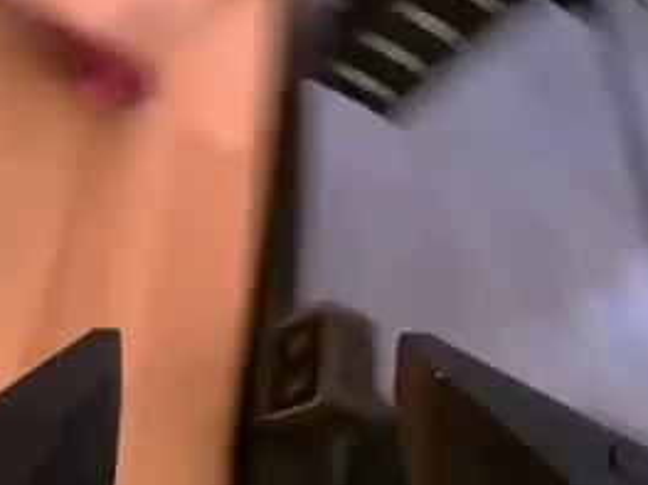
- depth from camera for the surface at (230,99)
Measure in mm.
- 440 millimetres.
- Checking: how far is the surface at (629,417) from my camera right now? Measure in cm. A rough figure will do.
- 194 centimetres.
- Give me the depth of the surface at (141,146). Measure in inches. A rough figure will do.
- 15 inches.
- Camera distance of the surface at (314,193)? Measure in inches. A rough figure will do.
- 17 inches.
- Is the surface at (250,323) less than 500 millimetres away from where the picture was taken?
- Yes.
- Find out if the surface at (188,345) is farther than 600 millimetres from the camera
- No.
